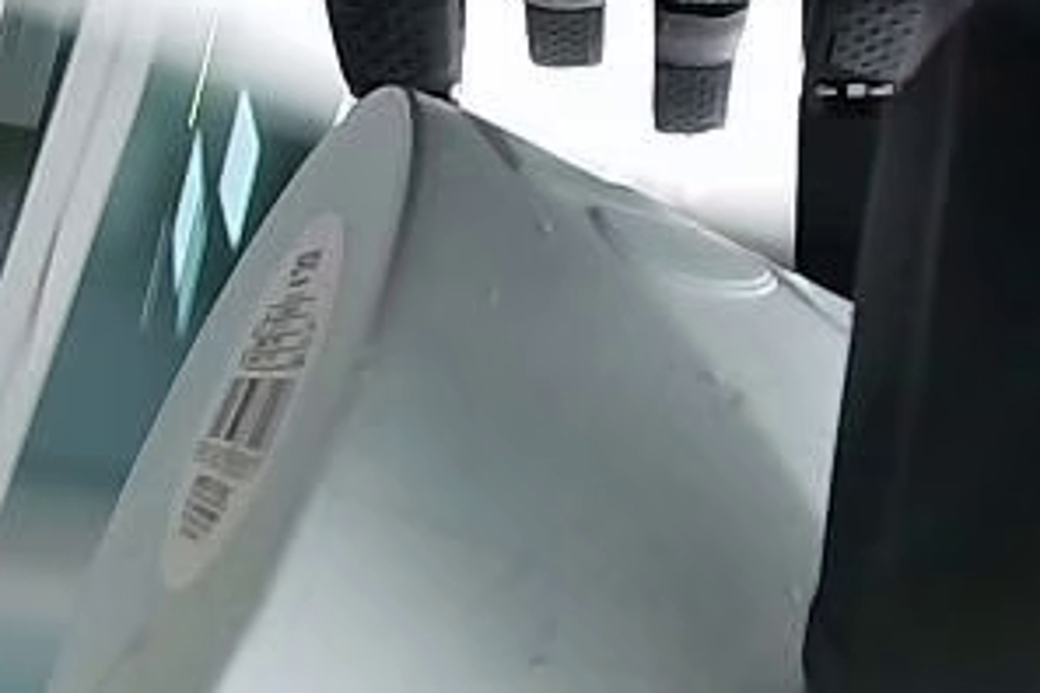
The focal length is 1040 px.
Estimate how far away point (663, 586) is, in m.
0.078
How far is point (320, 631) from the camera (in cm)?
7.3
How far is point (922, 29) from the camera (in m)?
0.064
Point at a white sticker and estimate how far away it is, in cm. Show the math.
Location: (288, 323)
Opposite edges: (175, 584), (335, 215)
Apparent size = √((335 - 175)² + (584 - 215)²) = 402 px
Real size ≈ 3.5 cm
Depth = focal length × real size / apparent size = 1040 × 3.5 / 402 = 9.1 cm
